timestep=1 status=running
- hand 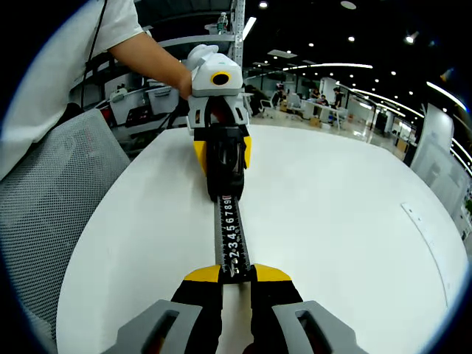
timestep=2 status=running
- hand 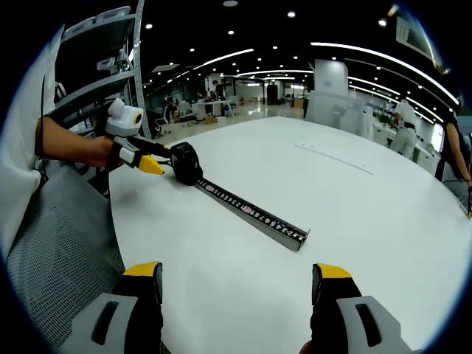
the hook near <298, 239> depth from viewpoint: 189 mm
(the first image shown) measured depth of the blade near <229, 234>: 148 mm
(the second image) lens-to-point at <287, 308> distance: 120 mm
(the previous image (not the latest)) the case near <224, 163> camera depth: 189 mm
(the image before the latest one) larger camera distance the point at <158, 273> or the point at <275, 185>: the point at <275, 185>
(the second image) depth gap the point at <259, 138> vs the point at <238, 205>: 337 mm
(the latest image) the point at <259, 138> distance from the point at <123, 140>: 491 mm
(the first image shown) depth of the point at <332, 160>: 350 mm
